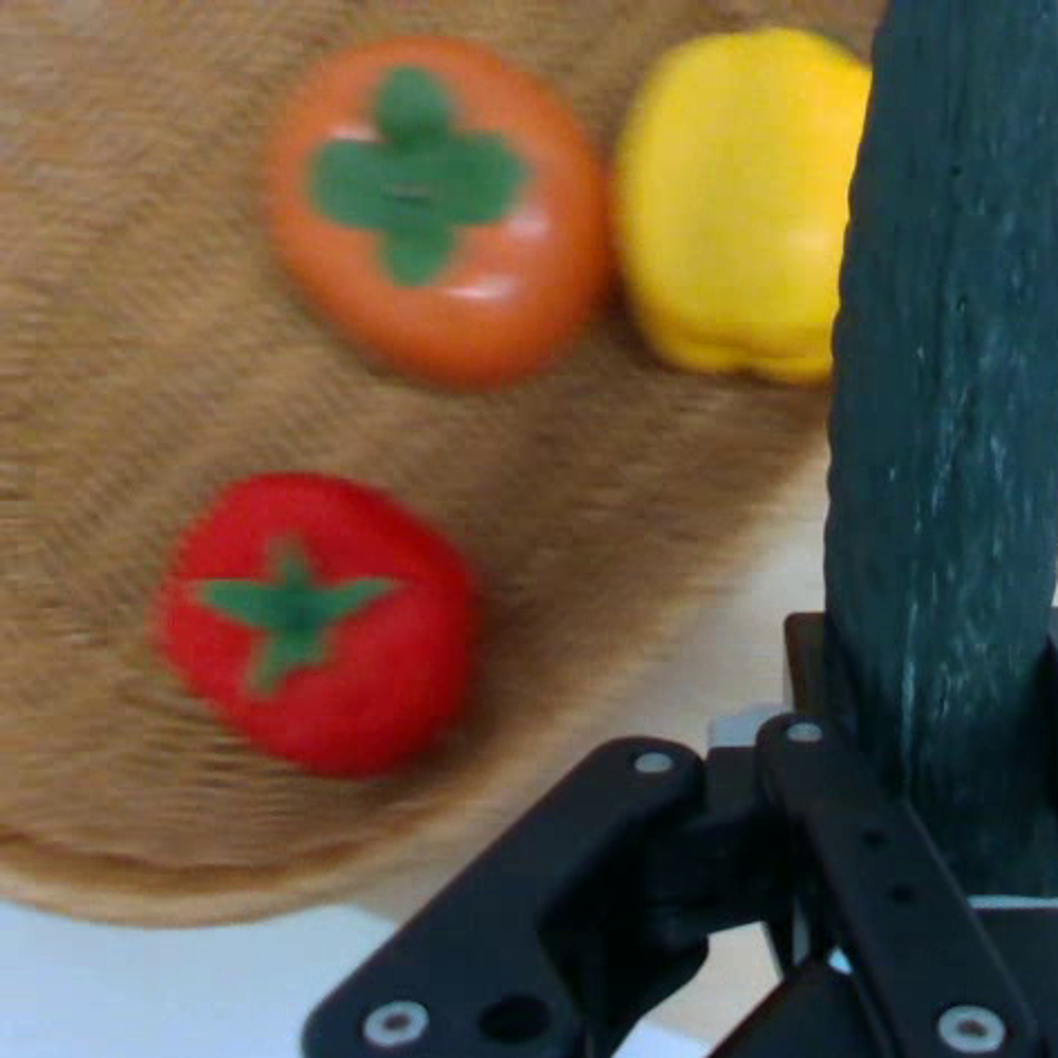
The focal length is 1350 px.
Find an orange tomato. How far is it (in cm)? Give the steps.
Pixel: (435, 180)
Opposite edges: (288, 102), (593, 310)
Size in the image = √((593 − 288)² + (310 − 102)²) = 369 px
True size ≈ 8.8 cm
Distance = focal length × true size ÷ size in the image = 1350 × 8.8 ÷ 369 = 32.2 cm
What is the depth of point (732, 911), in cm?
14.8
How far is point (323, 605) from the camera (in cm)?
32.2
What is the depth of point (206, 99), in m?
0.392
